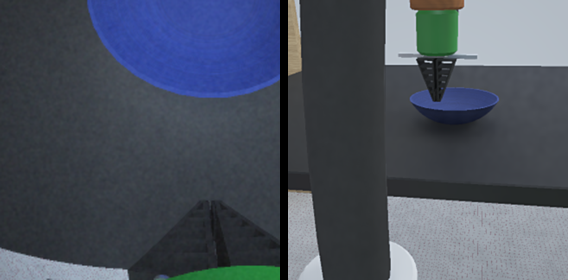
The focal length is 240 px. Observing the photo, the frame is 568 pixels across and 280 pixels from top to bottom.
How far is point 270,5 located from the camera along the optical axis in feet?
0.484

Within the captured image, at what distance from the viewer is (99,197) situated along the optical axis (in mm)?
222

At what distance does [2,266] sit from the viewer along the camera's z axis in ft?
4.778

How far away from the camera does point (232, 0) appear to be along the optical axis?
0.514 feet

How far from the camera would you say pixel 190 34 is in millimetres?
170

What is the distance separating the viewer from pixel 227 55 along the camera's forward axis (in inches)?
6.34

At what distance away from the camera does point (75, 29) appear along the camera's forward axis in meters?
0.194

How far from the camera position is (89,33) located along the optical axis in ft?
0.631

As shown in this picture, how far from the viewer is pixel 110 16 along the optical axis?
156 mm

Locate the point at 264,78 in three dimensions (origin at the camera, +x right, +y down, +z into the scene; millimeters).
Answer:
(78, -38, 134)
